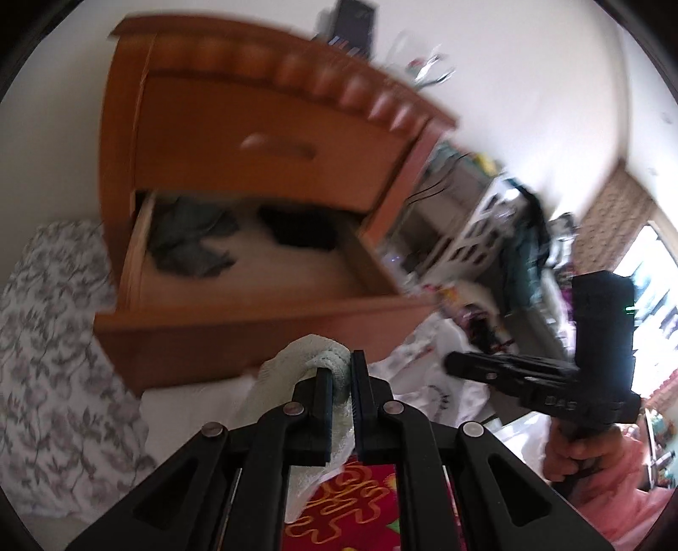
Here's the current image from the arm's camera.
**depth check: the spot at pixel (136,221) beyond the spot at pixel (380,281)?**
no

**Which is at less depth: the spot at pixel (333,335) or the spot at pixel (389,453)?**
the spot at pixel (389,453)

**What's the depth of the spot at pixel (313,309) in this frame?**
23.1 centimetres

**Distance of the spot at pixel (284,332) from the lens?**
22.9 centimetres

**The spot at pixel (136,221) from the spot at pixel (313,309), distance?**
25.4 centimetres

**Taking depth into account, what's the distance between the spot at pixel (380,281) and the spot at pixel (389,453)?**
34.6 centimetres

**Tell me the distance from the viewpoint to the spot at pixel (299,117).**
26.0 centimetres

